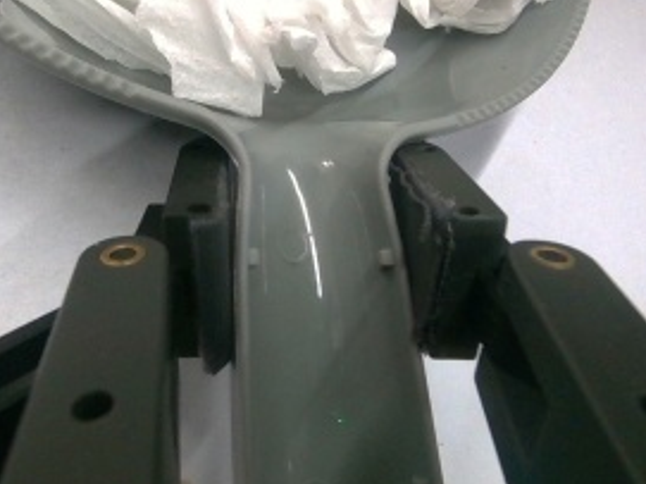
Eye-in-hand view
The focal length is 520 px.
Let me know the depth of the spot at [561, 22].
Approx. 5.1 in
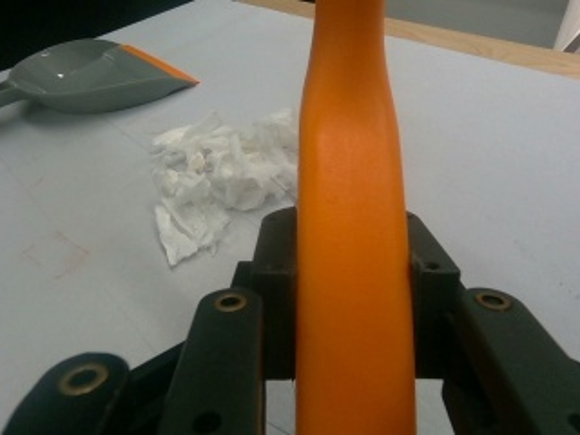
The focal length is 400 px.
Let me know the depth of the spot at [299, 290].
Approx. 3.0 in
